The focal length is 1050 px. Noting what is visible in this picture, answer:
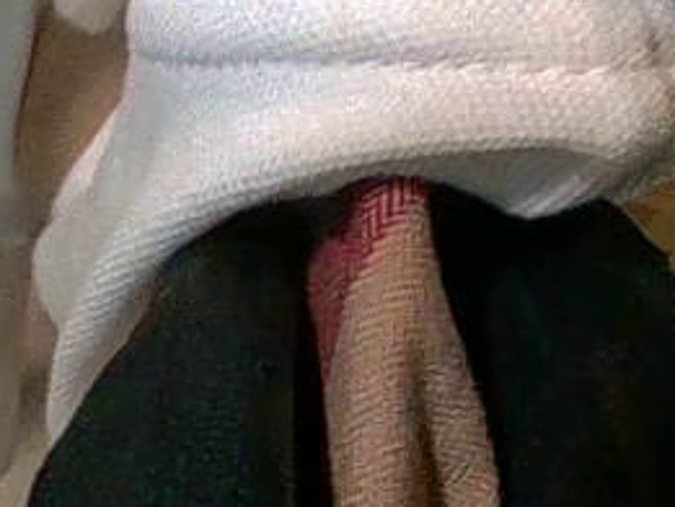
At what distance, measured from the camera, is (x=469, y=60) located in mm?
69

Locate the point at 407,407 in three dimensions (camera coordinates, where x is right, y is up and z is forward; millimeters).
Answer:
(4, -10, 68)

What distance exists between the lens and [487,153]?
0.068 metres

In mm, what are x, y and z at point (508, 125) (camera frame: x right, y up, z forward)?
(11, 8, 67)

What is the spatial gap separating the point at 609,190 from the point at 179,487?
0.111ft

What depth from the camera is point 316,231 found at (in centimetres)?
7.1

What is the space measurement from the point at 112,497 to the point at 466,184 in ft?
0.097

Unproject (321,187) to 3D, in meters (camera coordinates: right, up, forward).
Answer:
(-0.001, 0.004, 0.071)

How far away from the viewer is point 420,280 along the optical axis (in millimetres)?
70

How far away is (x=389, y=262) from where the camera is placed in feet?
0.228

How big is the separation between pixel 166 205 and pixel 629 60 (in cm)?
3.4

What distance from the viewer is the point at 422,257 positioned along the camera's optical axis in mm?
70

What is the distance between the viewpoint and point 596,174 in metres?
0.069

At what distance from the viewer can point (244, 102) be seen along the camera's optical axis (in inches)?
2.94

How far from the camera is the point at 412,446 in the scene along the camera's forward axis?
6.8cm

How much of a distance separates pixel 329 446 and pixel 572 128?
0.025 m

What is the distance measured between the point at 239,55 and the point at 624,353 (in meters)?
0.034
